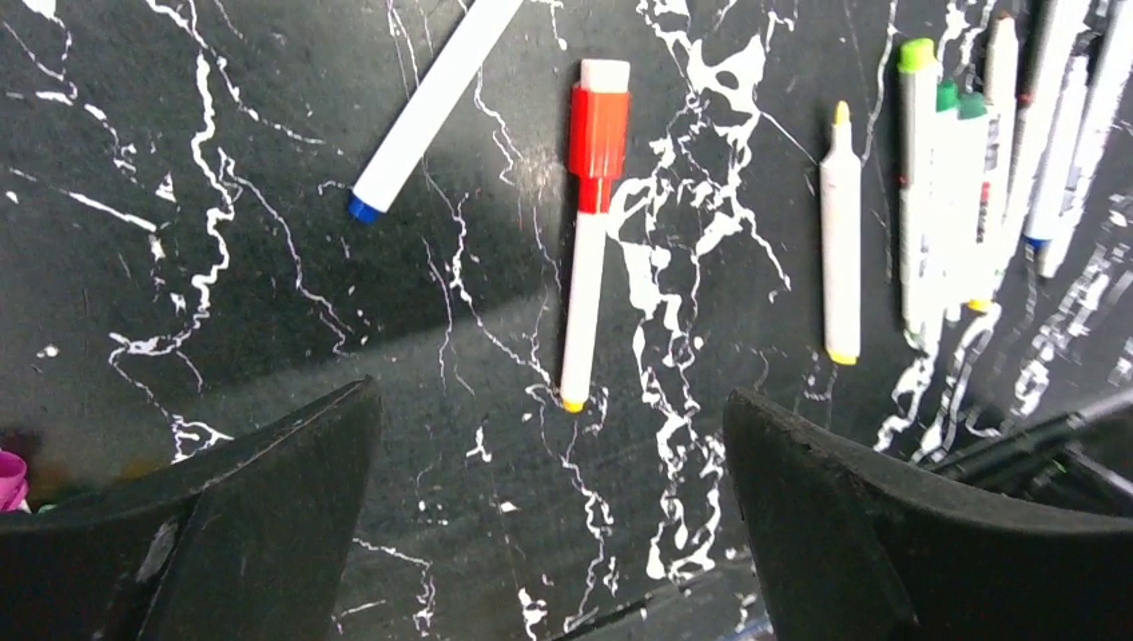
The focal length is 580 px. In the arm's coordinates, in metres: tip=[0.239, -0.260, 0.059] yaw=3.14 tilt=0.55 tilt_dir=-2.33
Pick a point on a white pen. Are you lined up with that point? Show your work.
White pen: pixel (1068, 114)
Spot straight below the gripper: (496, 322)
Error right in the picture ≈ 0.241 m
Error up in the picture ≈ 0.052 m
Picture right, in the arm's axes = (cos(yaw), sin(yaw)) = (cos(3.14), sin(3.14)) = (-1.000, 0.002)
Picture up, in the arm's axes = (-sin(yaw), cos(yaw)) = (-0.002, -1.000)
Move = error right × picture right + error up × picture up = 0.241 × (-1.000, 0.002) + 0.052 × (-0.002, -1.000) = (-0.241, -0.052) m
New position = tip + move = (0.239, -0.260) + (-0.241, -0.052) = (-0.002, -0.312) m
Distance to move = √((-0.241)² + (-0.052)²) = 0.247 m
Lined up (within 0.02 m)? 0.247 ≥ 0.02, so no
